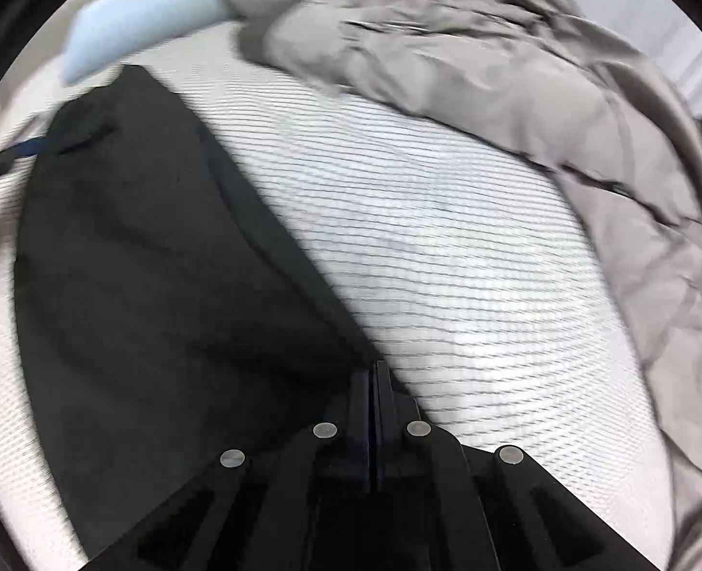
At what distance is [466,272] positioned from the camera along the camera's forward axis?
21.3 cm

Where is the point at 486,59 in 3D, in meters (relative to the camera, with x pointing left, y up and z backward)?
(-0.149, 0.262, -0.241)

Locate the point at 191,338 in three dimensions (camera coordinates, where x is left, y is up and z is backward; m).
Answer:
(0.092, -0.029, -0.151)

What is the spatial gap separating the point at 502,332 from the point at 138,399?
244 millimetres

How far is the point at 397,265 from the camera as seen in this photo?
0.208m

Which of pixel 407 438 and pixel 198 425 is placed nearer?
pixel 407 438

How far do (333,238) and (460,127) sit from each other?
211mm

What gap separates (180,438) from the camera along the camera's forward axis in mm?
125

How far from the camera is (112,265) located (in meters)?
0.157

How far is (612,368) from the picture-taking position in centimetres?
19.1

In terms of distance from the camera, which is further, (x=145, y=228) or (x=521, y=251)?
(x=521, y=251)

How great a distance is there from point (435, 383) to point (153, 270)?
0.196 m

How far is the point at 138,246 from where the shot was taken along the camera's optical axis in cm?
16.7

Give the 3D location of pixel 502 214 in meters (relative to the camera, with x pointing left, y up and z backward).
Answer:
(-0.138, 0.066, -0.242)

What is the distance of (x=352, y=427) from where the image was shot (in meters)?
0.084

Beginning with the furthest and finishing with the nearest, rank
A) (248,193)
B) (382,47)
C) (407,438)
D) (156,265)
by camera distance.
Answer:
1. (382,47)
2. (248,193)
3. (156,265)
4. (407,438)

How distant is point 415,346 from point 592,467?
0.200 m

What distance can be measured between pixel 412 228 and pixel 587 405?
0.702 ft

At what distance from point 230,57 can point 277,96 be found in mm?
161

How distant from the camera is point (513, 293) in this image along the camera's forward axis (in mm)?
211

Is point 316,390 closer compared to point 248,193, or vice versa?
point 316,390

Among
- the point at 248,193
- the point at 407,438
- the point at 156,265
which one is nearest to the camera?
the point at 407,438

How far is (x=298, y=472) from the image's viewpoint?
0.063 meters
